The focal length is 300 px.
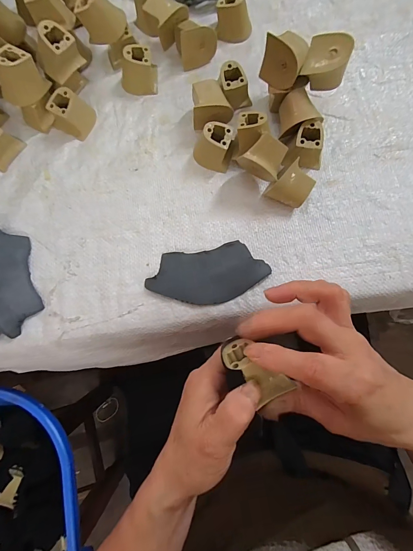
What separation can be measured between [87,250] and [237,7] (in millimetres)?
339

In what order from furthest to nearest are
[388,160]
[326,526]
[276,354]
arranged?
[388,160] → [326,526] → [276,354]

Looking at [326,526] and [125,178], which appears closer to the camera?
[326,526]

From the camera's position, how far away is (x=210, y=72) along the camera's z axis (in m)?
0.368

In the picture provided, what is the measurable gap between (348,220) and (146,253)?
227 mm

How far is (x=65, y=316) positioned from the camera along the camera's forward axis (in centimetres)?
31.1

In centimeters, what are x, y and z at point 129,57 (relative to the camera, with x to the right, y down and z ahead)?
(-8.8, -25.0, 33.9)

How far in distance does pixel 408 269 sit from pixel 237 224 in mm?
189

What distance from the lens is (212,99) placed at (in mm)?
326

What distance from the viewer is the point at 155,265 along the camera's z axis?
0.322m

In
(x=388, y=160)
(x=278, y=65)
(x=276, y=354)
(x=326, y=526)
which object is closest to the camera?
(x=276, y=354)

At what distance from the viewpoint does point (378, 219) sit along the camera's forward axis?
0.328 m

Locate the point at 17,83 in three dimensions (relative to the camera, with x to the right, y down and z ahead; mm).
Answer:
(-205, -207, 320)

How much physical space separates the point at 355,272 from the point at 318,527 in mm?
236

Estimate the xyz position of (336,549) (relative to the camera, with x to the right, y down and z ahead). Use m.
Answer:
(0.093, 0.196, 0.212)

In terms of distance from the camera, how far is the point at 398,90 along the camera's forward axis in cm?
36.1

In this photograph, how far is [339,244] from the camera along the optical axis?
1.061 feet

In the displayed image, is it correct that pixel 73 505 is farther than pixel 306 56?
Yes

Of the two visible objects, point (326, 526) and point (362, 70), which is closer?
point (326, 526)

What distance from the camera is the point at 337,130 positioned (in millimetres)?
351

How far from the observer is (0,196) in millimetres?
345

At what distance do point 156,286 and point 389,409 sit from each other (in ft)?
0.734

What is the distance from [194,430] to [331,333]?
0.366 feet
